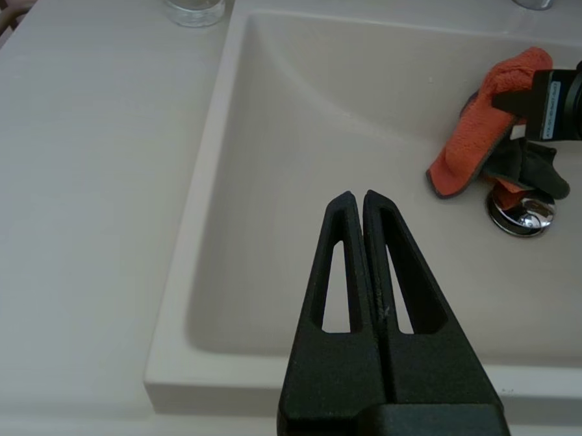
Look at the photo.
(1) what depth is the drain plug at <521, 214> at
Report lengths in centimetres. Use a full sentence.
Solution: The drain plug at <521, 214> lies at roughly 40.8 centimetres from the camera.
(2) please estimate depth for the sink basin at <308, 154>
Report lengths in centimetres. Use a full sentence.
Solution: The distance between the lens and the sink basin at <308, 154> is 42.2 centimetres.
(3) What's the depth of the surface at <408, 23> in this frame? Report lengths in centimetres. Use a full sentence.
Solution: The camera is separated from the surface at <408, 23> by 39.5 centimetres.
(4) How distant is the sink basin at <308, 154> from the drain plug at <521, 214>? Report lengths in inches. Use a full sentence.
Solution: The Euclidean distance from the drain plug at <521, 214> to the sink basin at <308, 154> measures 8.9 inches.
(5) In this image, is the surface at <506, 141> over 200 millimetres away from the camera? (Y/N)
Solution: Y
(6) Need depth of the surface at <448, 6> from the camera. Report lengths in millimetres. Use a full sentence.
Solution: The range from the camera to the surface at <448, 6> is 416 millimetres.
